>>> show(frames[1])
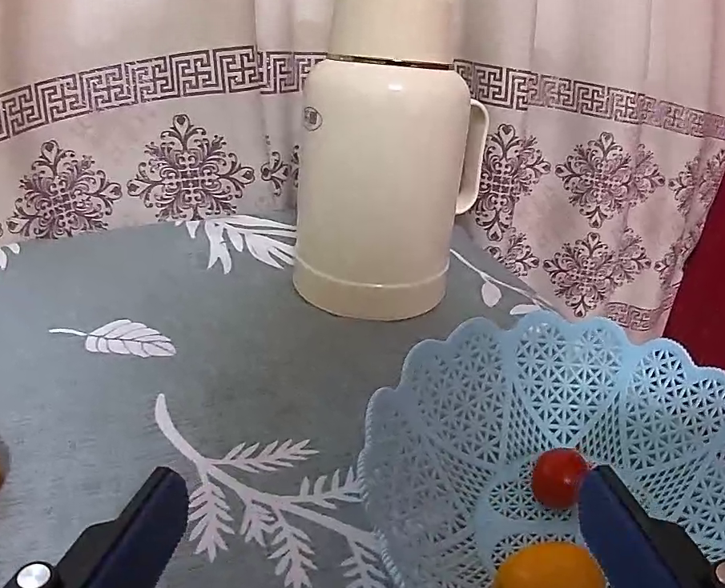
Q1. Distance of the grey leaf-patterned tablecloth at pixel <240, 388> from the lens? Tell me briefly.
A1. 280mm.

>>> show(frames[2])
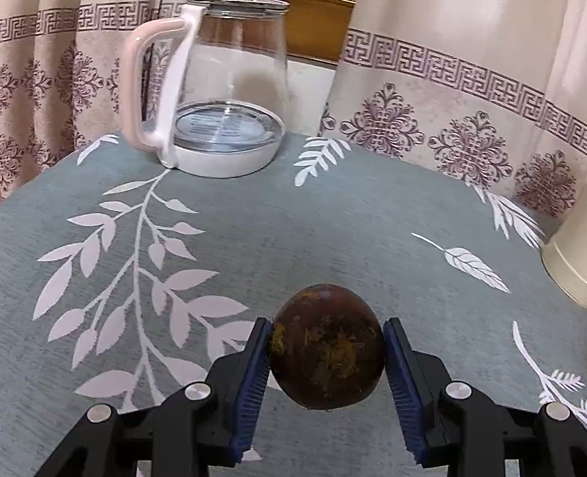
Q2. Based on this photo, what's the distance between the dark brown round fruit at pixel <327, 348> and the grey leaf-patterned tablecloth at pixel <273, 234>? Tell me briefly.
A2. My estimate is 187mm.

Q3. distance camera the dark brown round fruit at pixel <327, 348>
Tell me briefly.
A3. 103mm.

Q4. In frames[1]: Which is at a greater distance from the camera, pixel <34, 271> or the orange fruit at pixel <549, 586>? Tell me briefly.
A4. Pixel <34, 271>, by depth.

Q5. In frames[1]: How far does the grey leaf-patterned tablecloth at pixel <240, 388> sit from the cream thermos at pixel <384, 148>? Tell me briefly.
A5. I get 177mm.

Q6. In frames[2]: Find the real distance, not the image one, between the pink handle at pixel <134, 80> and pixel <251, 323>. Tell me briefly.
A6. approx 228mm

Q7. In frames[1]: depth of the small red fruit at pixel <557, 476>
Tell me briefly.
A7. I'd estimate 207mm.

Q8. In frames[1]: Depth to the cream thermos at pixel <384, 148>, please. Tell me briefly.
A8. The camera is 314mm from the cream thermos at pixel <384, 148>.

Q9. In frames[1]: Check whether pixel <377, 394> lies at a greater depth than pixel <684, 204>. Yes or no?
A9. no

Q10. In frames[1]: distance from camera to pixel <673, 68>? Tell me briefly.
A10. The camera is 646mm from pixel <673, 68>.

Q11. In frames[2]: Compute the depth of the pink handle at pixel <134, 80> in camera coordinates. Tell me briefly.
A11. It's about 252mm away.

